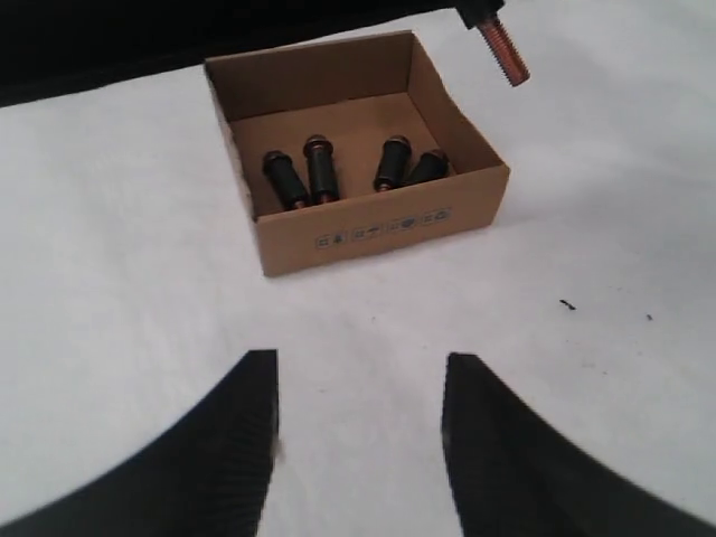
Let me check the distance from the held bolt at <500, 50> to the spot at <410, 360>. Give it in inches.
distance from the held bolt at <500, 50> to the spot at <410, 360> is roughly 6.6 in
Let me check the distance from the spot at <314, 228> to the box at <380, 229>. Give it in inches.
distance from the spot at <314, 228> to the box at <380, 229> is roughly 1.7 in
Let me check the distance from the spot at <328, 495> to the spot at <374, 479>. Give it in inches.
distance from the spot at <328, 495> to the spot at <374, 479> is roughly 0.9 in
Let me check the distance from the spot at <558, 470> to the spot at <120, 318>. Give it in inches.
distance from the spot at <558, 470> to the spot at <120, 318> is roughly 11.7 in
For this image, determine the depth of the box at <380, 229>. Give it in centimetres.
In camera coordinates, the box at <380, 229> has a depth of 32.7 cm.
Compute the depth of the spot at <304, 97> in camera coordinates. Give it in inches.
In camera coordinates, the spot at <304, 97> has a depth of 16.8 in.
